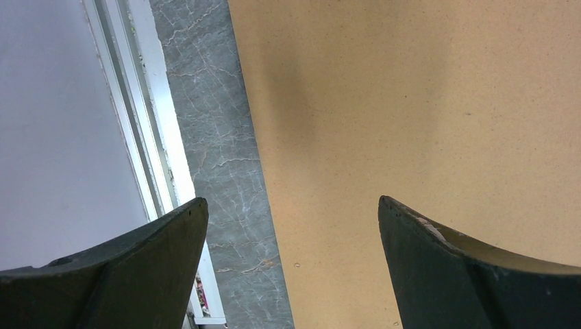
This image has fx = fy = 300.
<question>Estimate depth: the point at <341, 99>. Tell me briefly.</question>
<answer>It's 210 millimeters away.</answer>
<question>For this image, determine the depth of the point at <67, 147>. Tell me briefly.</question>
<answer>230 millimeters from the camera.</answer>
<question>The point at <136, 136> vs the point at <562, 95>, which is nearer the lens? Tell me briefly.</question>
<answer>That would be the point at <562, 95>.</answer>
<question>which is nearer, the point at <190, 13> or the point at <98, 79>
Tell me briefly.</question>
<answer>That would be the point at <190, 13>.</answer>
